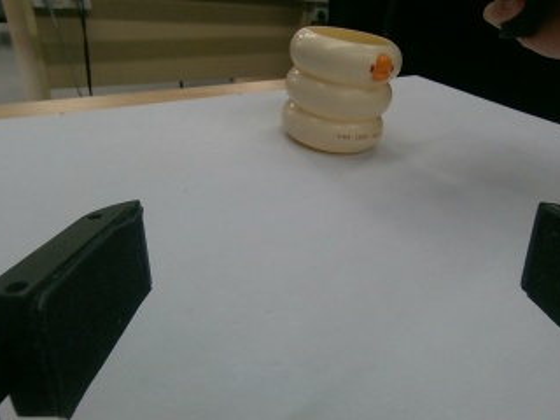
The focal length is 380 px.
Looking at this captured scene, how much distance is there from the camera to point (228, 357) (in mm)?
170

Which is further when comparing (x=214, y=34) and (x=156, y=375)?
(x=214, y=34)

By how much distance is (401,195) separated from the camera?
312 mm

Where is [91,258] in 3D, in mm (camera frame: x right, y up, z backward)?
(-35, -9, -71)

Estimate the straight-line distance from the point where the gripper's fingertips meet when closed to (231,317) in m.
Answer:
0.10

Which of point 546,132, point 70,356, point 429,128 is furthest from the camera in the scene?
point 546,132

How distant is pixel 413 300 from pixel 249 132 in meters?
0.24

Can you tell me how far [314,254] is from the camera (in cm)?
23.6

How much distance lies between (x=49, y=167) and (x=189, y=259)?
14.6 cm

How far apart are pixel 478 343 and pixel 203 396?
13.8 cm

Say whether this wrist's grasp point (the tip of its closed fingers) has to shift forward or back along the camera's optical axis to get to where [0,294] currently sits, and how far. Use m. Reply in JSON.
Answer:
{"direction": "back", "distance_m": 0.054}

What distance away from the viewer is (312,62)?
12.75 inches

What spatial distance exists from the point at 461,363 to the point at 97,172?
0.877ft

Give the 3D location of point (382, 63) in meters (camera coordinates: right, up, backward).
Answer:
(0.085, 0.122, -0.312)

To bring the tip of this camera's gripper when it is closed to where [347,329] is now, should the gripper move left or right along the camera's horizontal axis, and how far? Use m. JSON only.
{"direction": "right", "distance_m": 0.019}

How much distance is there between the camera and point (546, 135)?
0.48m

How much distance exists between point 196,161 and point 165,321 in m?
0.17

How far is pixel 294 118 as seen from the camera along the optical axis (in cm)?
35.8

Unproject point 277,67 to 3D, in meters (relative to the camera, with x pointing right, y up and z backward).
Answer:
(-0.012, 0.724, -1.928)

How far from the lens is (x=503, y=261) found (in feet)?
0.82

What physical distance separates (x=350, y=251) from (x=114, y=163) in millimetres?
194

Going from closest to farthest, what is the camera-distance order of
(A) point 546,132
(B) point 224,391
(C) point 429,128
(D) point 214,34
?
1. (B) point 224,391
2. (C) point 429,128
3. (A) point 546,132
4. (D) point 214,34

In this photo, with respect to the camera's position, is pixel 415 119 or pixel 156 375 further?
pixel 415 119

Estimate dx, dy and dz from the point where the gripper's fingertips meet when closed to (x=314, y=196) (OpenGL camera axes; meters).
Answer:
(0.012, 0.012, -0.183)

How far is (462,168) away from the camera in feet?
1.22

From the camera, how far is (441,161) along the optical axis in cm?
37.9

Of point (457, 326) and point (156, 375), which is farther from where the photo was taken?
point (457, 326)
